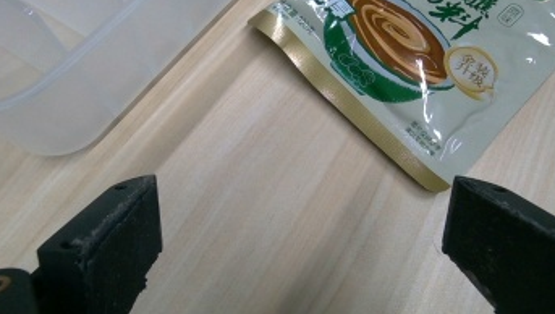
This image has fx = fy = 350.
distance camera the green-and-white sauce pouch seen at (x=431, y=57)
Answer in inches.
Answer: 7.0 inches
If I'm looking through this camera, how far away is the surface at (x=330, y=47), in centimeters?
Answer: 17.5 centimeters
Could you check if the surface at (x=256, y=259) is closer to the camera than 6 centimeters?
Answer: No
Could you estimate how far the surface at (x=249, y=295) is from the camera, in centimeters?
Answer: 13.5 centimeters
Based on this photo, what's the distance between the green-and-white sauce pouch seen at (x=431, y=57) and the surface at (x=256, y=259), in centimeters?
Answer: 13.1 centimeters
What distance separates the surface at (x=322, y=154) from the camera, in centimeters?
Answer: 16.0 centimeters
